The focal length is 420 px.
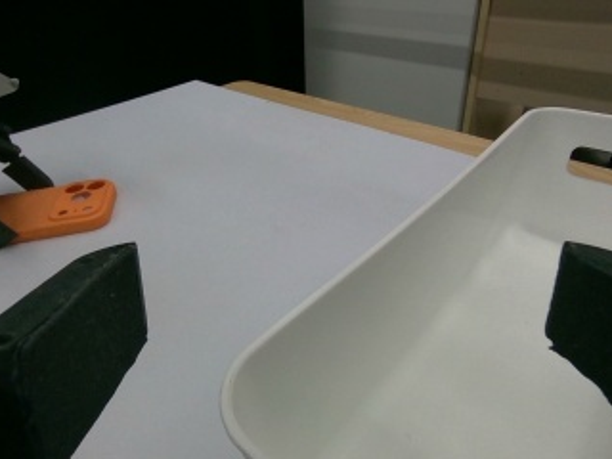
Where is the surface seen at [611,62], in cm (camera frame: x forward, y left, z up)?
(115.5, -85.7, 47.1)

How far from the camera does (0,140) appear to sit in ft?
1.231

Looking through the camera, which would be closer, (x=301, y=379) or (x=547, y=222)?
(x=301, y=379)

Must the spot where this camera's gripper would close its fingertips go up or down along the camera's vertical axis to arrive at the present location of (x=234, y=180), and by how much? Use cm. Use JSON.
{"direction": "up", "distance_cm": 5.5}

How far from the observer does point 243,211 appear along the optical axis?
0.365 m

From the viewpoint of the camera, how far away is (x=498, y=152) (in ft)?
0.752

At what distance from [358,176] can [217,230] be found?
0.147 m

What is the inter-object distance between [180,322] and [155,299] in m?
0.031

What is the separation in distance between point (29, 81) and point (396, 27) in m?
1.174

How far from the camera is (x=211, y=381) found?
22.4 centimetres

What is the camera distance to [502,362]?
219 millimetres

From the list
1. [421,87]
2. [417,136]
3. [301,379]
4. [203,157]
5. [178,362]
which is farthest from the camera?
[421,87]

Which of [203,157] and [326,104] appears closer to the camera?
[203,157]

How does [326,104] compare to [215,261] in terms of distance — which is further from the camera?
[326,104]

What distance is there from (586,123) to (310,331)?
22.6 centimetres

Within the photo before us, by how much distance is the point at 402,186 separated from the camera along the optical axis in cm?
38.3

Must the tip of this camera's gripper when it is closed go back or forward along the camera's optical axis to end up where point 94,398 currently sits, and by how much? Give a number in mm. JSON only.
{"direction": "back", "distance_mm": 41}

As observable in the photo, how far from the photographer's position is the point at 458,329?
9.42 inches

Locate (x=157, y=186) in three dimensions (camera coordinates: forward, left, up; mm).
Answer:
(413, 147, 43)

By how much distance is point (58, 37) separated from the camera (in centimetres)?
105.9

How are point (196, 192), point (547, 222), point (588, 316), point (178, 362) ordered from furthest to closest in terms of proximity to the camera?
point (196, 192)
point (547, 222)
point (178, 362)
point (588, 316)

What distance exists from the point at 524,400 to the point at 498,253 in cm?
11.4

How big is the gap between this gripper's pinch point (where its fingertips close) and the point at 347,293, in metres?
0.043

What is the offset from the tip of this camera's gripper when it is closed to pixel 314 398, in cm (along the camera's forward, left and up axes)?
(4.9, 0.6, -6.0)

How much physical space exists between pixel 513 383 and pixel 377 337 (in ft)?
0.266

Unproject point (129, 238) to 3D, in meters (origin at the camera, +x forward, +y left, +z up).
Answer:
(0.341, 0.145, -0.007)

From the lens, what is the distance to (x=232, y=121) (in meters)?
0.547
